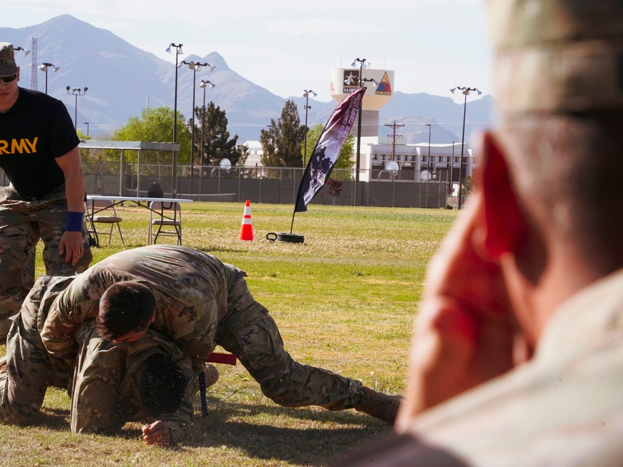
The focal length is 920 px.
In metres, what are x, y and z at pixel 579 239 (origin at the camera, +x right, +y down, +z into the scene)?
(0.19, 0.00, 0.66)

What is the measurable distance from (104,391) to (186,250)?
0.89 metres

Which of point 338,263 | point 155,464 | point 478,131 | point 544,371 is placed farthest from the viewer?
point 338,263

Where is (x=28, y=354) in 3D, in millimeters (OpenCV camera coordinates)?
(-1570, 672, 5100)

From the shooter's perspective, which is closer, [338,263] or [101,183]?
[338,263]

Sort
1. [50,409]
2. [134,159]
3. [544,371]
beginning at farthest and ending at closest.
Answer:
[134,159] > [50,409] > [544,371]

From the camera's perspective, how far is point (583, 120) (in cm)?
65

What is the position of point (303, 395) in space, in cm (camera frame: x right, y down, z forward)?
(-4, 92, 522)

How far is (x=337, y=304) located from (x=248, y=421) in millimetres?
5155

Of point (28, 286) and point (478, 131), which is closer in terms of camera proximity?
point (478, 131)

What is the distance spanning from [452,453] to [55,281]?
4.78m

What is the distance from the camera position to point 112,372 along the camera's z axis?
4.74m

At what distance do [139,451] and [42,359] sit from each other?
0.87 m

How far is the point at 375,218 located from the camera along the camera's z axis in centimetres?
3403

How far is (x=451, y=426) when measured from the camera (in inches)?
23.9

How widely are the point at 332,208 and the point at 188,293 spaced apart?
3933 centimetres

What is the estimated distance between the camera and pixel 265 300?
10601 mm

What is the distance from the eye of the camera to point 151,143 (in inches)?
932

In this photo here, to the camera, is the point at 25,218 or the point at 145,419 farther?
the point at 25,218

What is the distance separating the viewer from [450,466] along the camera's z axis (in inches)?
22.6

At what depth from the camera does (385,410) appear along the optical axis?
5.45 m

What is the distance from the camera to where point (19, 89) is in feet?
19.5

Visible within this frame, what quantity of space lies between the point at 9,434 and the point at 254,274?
8.31 metres
